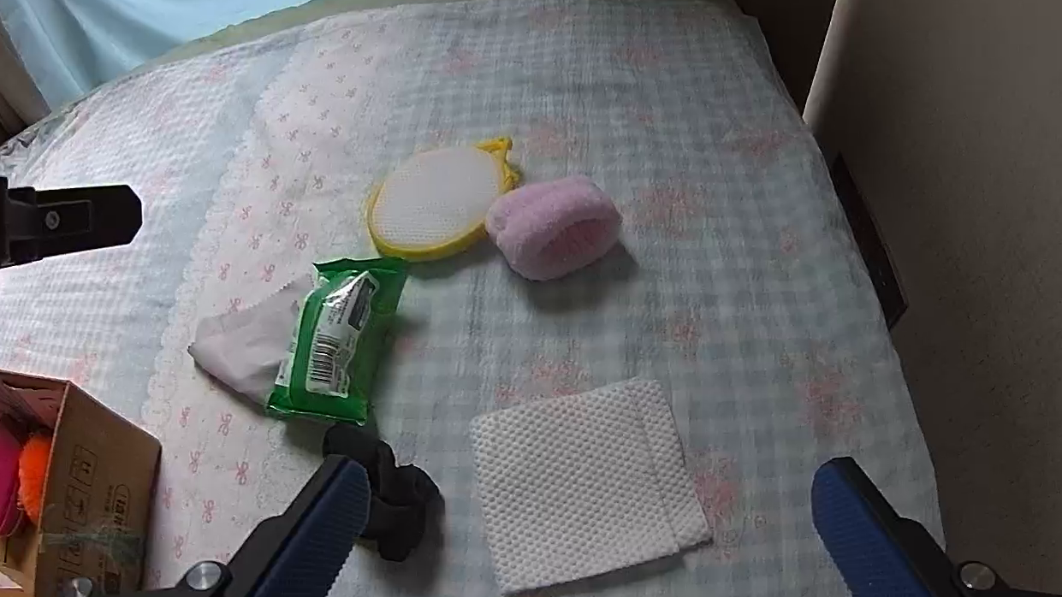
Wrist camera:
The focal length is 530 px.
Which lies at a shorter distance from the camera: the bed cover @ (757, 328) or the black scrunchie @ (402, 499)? the black scrunchie
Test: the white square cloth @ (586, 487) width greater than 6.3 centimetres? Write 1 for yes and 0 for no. 1
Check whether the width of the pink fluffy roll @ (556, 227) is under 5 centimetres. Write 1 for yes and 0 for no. 0
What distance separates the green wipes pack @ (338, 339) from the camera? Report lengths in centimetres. 27.5 centimetres
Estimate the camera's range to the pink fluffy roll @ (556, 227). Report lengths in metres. 0.300 metres
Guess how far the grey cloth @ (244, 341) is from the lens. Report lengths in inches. 12.3 inches
